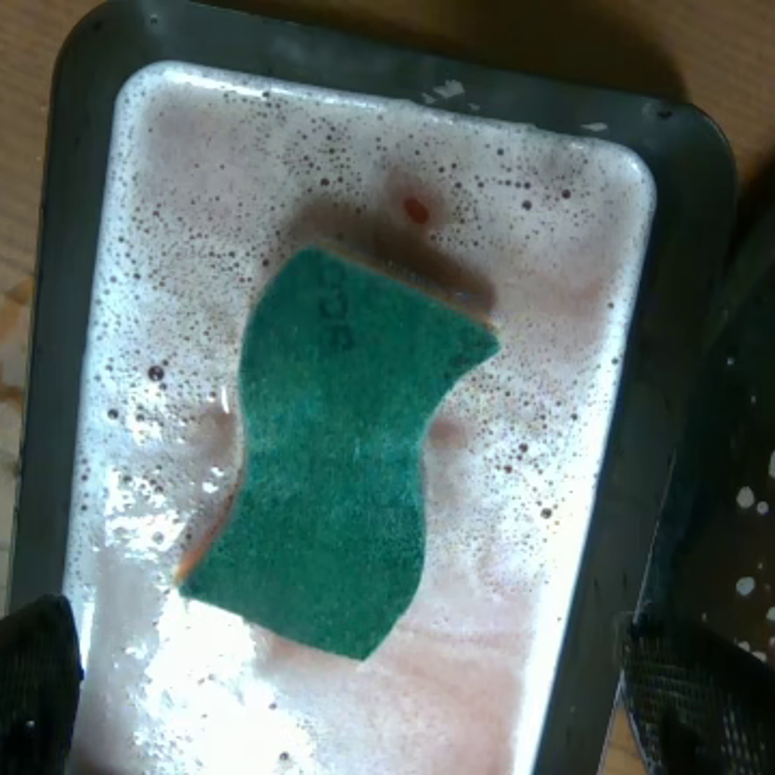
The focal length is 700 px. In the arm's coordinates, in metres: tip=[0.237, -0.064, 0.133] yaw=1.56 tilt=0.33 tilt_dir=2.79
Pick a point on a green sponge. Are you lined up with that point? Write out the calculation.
Green sponge: at (339, 455)
Where the gripper would land: (305, 443)
Error right in the picture ≈ 0.011 m
Error up in the picture ≈ -0.004 m
Picture right, in the arm's axes = (cos(yaw), sin(yaw)) = (cos(1.56), sin(1.56)) = (0.011, 1.000)
Picture up, in the arm's axes = (-sin(yaw), cos(yaw)) = (-1.000, 0.011)
Move = error right · picture right + error up · picture up = 0.011 · (0.011, 1.000) + (-0.004) · (-1.000, 0.011) = (0.004, 0.011) m
New position = tip + move = (0.237, -0.064) + (0.004, 0.011) = (0.241, -0.053) m
Distance to move = √(0.004² + 0.011²) = 0.012 m
Lined up (within 0.02 m)? 0.012 < 0.02, so yes
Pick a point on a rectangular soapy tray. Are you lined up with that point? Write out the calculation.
Rectangular soapy tray: at (72, 388)
Where the gripper would land: (305, 443)
Error right in the picture ≈ -0.071 m
Error up in the picture ≈ 0.014 m
Picture right, in the arm's axes = (cos(yaw), sin(yaw)) = (cos(1.56), sin(1.56)) = (0.011, 1.000)
Picture up, in the arm's axes = (-sin(yaw), cos(yaw)) = (-1.000, 0.011)
Move = error right · picture right + error up · picture up = -0.071 · (0.011, 1.000) + 0.014 · (-1.000, 0.011) = (-0.015, -0.071) m
New position = tip + move = (0.237, -0.064) + (-0.015, -0.071) = (0.222, -0.135) m
Distance to move = √((-0.015)² + (-0.071)²) = 0.073 m
Lined up (within 0.02 m)? 0.073 ≥ 0.02, so no
